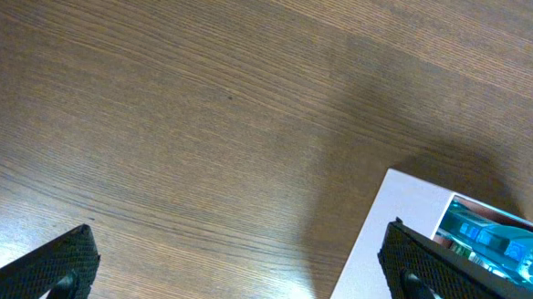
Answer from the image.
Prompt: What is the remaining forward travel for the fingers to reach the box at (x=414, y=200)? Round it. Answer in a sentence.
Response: The approach depth from the fingertips to the box at (x=414, y=200) is about 15 cm.

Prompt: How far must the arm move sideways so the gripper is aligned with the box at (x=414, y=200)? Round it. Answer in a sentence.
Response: The lateral shift required before the jaws line up with the box at (x=414, y=200) is 16 cm to the right.

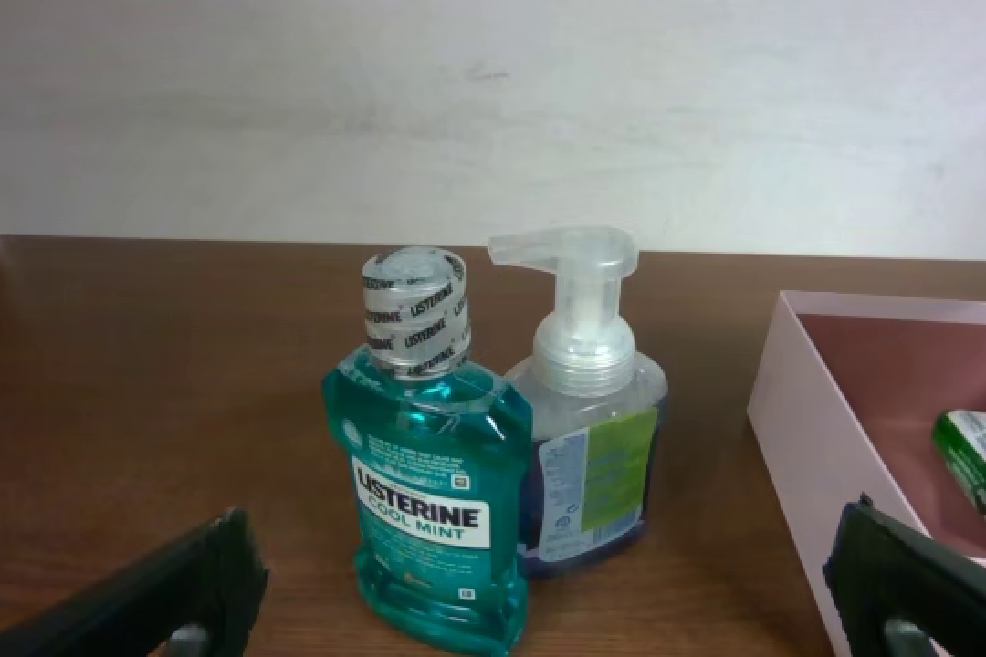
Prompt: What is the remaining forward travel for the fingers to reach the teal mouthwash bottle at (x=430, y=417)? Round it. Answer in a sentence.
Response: The approach depth from the fingertips to the teal mouthwash bottle at (x=430, y=417) is about 8 cm.

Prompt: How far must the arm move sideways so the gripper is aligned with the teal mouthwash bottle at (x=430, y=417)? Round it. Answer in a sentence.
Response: The lateral shift required before the jaws line up with the teal mouthwash bottle at (x=430, y=417) is 4 cm to the left.

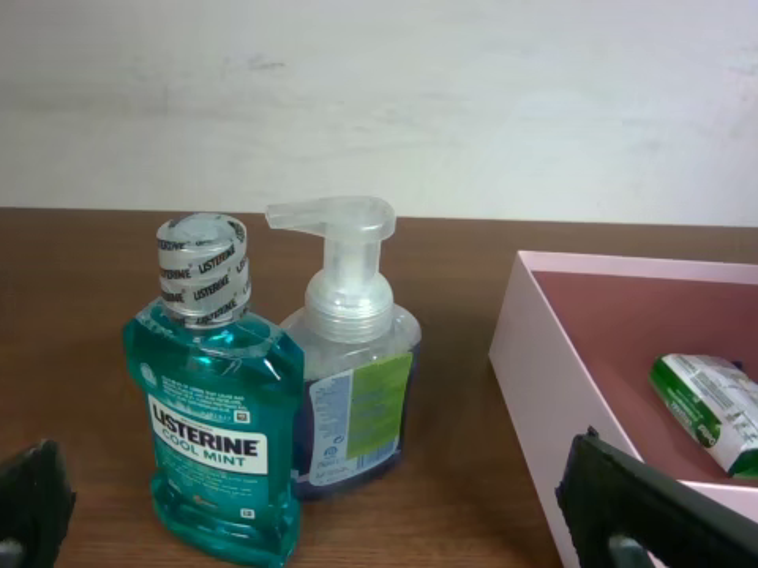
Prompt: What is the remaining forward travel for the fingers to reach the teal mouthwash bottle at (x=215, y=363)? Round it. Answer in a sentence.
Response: The approach depth from the fingertips to the teal mouthwash bottle at (x=215, y=363) is about 8 cm.

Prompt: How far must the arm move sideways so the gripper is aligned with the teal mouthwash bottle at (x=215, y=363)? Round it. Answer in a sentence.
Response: The lateral shift required before the jaws line up with the teal mouthwash bottle at (x=215, y=363) is 4 cm to the left.

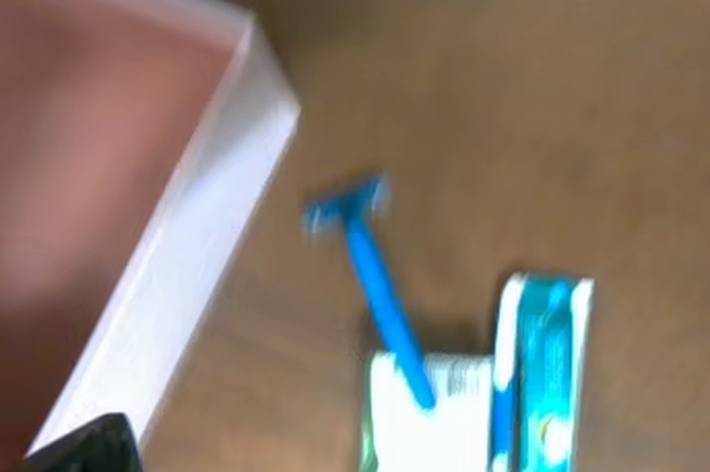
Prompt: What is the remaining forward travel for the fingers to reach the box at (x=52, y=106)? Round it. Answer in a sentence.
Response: The approach depth from the fingertips to the box at (x=52, y=106) is about 25 cm.

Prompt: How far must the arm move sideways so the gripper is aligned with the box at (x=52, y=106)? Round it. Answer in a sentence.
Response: The lateral shift required before the jaws line up with the box at (x=52, y=106) is 20 cm to the left.

